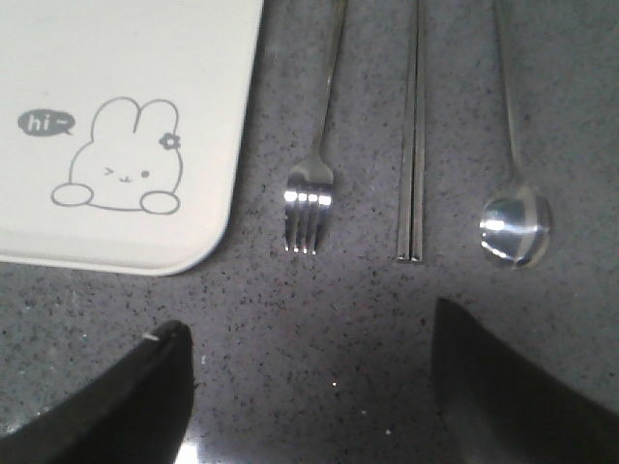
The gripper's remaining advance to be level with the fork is 146 millimeters.
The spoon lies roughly 178 millimeters from the fingertips.
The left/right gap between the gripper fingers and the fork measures 3 millimeters left.
